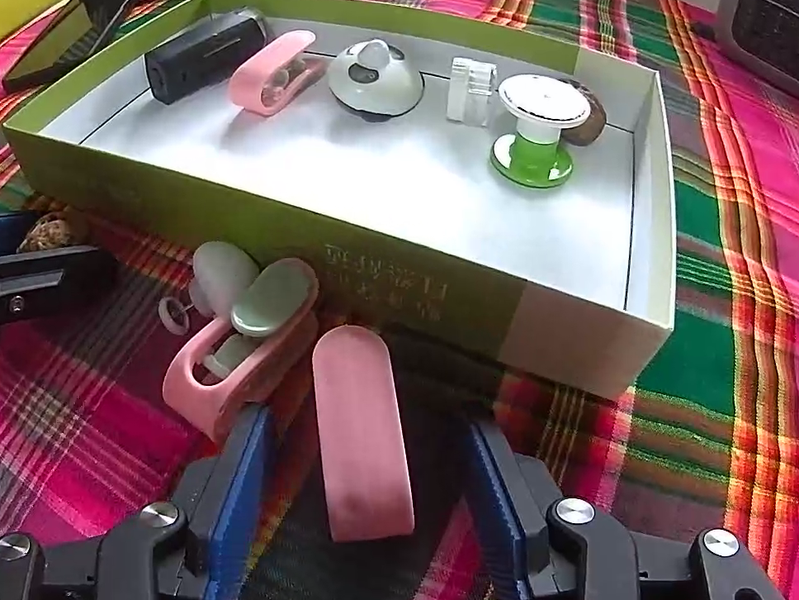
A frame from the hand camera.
(1) Determine the physical width of the pink case at (364, 428). Use centimetres. Just the number.
Solution: 1.8
(2) How far off is the pink case at (364, 428) from whoever took this picture (centimetres)? Just the number.
Solution: 10.4
(3) The pink clip at (233, 364) and the pink case at (364, 428): distance (centimetres)? Just the number.
Solution: 3.8
